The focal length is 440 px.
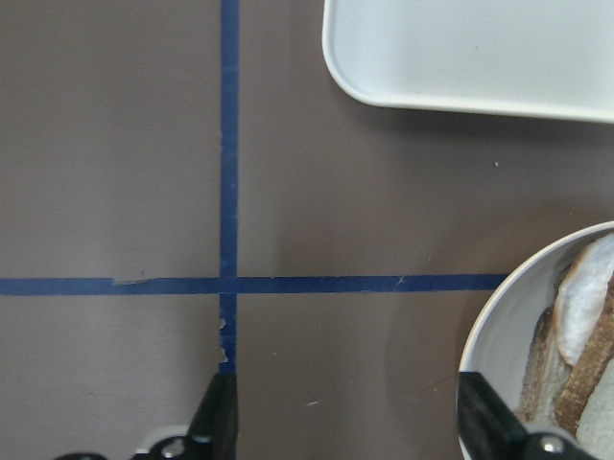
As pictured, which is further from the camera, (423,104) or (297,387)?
(297,387)

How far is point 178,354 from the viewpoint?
0.259m

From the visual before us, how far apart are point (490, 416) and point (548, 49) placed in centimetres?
21.8

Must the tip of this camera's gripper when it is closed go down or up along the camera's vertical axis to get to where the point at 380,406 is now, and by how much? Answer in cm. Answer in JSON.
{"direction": "down", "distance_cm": 5.0}

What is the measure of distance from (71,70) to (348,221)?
0.560ft

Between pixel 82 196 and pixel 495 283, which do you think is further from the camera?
pixel 495 283

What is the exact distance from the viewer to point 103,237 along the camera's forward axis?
9.76 inches

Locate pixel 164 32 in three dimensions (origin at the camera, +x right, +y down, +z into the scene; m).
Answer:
(-0.077, -0.107, 0.237)

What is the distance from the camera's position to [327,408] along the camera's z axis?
0.887 ft

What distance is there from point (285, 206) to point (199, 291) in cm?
7.0

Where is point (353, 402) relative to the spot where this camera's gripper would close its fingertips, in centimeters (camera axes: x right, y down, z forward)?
(1.4, 4.7, 11.1)

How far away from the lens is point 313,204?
0.254 metres

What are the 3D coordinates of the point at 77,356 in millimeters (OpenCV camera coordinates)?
(-133, 71, 255)

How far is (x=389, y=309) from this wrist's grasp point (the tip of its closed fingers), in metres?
0.111

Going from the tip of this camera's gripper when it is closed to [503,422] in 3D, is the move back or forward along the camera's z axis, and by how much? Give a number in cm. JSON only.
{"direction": "back", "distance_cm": 4.3}

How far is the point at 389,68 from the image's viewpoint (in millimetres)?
245

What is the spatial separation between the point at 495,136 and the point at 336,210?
0.101m

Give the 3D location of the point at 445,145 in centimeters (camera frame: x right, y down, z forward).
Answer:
(7.8, -5.0, 25.5)

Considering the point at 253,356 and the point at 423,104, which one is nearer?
the point at 423,104

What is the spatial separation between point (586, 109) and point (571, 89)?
0.049ft

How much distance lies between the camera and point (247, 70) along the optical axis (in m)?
0.242

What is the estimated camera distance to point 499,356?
268 millimetres

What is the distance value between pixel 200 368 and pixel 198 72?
16.8 cm

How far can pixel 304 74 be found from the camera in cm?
24.5

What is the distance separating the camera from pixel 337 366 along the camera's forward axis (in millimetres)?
267
